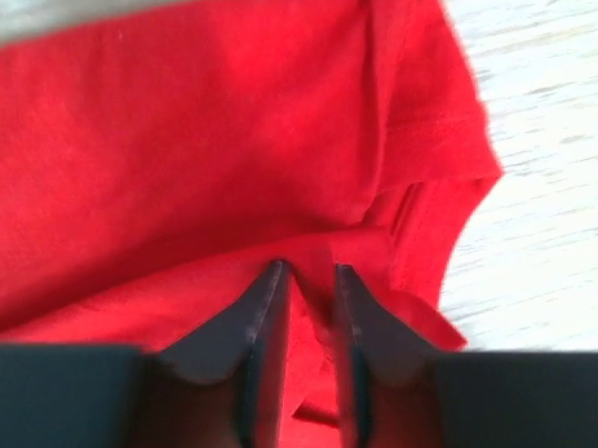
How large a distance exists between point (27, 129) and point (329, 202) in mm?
98

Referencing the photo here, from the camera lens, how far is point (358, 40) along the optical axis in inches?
6.15

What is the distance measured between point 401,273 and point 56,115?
13.4cm

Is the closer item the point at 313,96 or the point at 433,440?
the point at 433,440

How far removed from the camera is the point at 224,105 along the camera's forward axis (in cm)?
16.1

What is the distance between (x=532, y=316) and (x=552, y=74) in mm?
113

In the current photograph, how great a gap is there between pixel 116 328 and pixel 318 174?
0.296ft

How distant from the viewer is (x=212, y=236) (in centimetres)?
17.6

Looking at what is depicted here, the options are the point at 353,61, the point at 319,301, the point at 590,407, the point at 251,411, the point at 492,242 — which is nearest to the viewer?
the point at 590,407

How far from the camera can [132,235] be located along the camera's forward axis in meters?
0.177

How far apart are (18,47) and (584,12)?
18.9 cm

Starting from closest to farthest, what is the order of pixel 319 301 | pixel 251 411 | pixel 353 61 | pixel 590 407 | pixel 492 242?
pixel 590 407
pixel 251 411
pixel 353 61
pixel 319 301
pixel 492 242

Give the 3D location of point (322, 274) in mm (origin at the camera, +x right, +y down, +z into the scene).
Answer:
(8, 17, 176)

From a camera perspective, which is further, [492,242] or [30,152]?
[492,242]

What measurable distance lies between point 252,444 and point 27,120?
123 millimetres

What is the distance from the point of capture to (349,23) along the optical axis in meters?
0.155

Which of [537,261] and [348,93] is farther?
[537,261]

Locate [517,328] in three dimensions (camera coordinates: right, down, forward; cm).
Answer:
(10.3, 4.9, 23.5)

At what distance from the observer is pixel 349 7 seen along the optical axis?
0.154 m

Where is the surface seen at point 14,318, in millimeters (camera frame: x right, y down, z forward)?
(-101, 33, 182)

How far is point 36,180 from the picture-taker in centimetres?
16.6

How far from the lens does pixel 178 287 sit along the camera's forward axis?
0.569 feet

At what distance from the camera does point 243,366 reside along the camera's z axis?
0.081 meters
